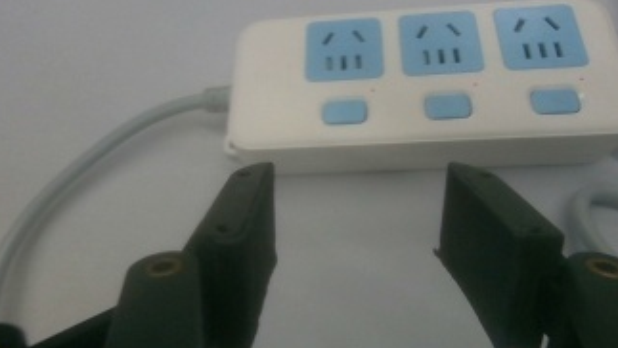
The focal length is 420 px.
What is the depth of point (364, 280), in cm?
17.2
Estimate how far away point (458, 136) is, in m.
0.163
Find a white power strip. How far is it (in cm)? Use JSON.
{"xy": [435, 88], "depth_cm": 17.2}
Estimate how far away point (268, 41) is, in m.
0.194
